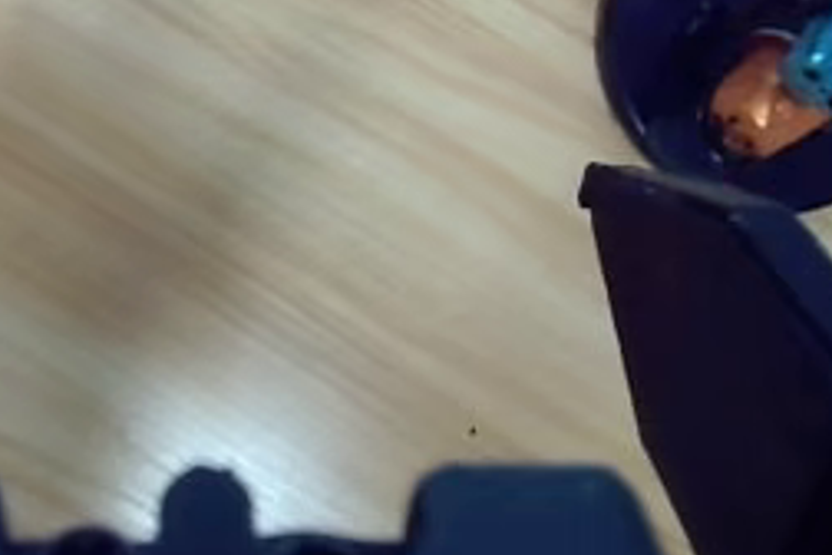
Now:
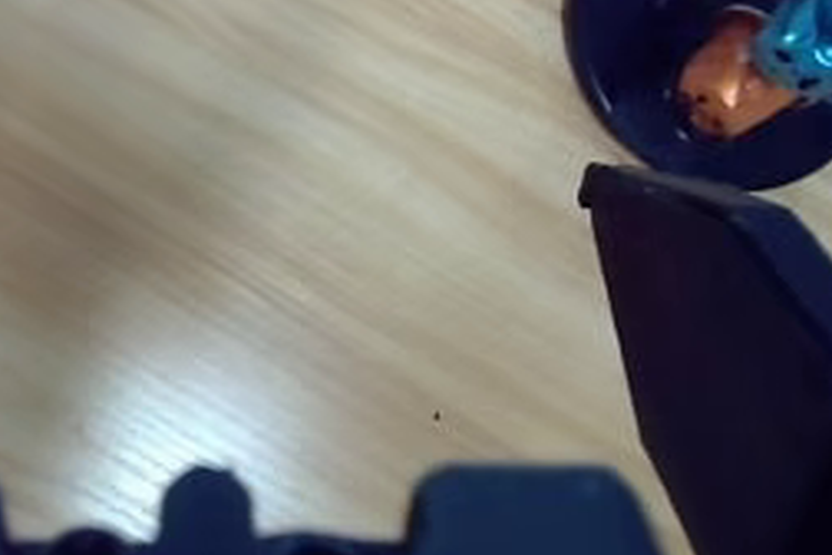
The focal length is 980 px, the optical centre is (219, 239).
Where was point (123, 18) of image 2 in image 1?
[170, 41]
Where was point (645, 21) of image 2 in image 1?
[676, 47]
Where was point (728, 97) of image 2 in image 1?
[759, 118]
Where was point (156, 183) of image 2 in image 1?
[200, 198]
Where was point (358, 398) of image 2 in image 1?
[394, 410]
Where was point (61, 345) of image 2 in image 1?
[105, 352]
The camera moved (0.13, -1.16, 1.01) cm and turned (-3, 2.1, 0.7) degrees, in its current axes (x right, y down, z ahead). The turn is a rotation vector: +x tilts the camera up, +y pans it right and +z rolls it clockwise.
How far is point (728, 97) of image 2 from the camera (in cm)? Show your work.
Same point in image 1: (759, 118)
Lens distortion: small
With the camera's turn undone = (759, 118) rotated by (3, -2.1, -0.7) degrees = (715, 62)
Disparity in y = 62 - 97 = -35 px
Pixels from centre = 62 - 239 = -177 px
Depth = (focal length × move down - pixels from centre × move ahead) / disparity = (980 × (-1.16) - (-177) × 1.01) / (-35) = (-1136.8 - (-178.77)) / (-35) = -958.03 / (-35) = 27.4 cm
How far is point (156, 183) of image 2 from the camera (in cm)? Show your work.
Same point in image 1: (200, 198)
Lens distortion: small
With the camera's turn undone = (200, 198) rotated by (3, -2.1, -0.7) degrees = (163, 147)
Disparity in y = 147 - 183 = -36 px
Pixels from centre = 147 - 239 = -92 px
Depth = (focal length × move down - pixels from centre × move ahead) / disparity = (980 × (-1.16) - (-92) × 1.01) / (-36) = (-1136.8 - (-92.92)) / (-36) = -1043.88 / (-36) = 29.0 cm
